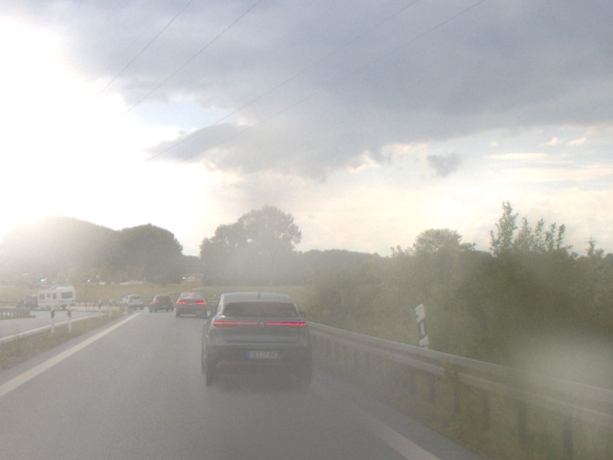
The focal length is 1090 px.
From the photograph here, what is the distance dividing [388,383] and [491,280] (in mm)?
3718

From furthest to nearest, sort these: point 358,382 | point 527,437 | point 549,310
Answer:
1. point 358,382
2. point 549,310
3. point 527,437

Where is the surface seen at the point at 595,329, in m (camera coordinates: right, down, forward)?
(4.28, 1.42, 16.64)

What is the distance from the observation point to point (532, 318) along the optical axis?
18663mm

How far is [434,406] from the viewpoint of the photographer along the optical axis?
14699mm

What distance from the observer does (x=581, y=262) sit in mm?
18086

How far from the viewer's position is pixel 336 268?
46188mm

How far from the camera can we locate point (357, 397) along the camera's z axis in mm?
16271

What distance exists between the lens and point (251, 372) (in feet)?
54.9

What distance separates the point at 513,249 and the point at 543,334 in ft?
17.8

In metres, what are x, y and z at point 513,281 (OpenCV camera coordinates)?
(4.15, 0.99, 22.42)

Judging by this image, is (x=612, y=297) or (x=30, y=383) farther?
(x=30, y=383)

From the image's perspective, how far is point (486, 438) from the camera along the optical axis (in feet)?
39.0

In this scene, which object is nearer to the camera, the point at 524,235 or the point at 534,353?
the point at 534,353

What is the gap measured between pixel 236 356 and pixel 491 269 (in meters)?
7.36

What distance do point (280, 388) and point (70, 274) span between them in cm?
2416

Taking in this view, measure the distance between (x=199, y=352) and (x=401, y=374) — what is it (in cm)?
388

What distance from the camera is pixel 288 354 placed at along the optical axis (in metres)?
16.8

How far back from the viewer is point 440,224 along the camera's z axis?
15.8 m

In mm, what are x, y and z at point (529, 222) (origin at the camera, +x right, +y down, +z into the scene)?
(4405, -131, 22194)

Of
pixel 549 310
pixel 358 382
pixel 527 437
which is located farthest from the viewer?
pixel 358 382

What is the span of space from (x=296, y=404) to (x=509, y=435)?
5242 millimetres
